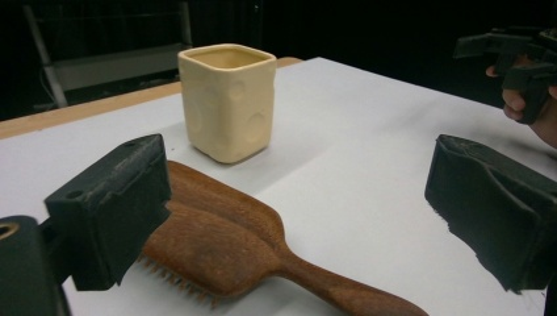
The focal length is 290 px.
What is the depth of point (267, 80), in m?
0.295
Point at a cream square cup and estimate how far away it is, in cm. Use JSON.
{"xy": [226, 99], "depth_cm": 27.1}
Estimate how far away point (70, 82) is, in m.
1.406
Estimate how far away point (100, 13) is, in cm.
146.5
